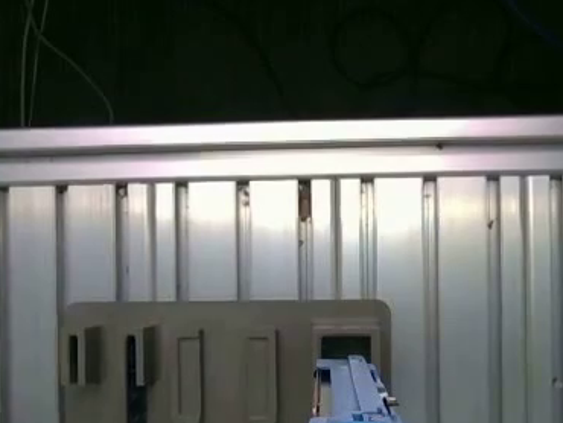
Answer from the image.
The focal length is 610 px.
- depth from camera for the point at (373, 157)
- roughly 38.8 centimeters
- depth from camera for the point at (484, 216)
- roughly 37.7 centimeters
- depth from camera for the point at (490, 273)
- roughly 37.5 centimeters
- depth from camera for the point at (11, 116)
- roughly 131.0 centimeters
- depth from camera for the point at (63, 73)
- roughly 130.7 centimeters
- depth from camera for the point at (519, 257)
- roughly 37.2 centimeters
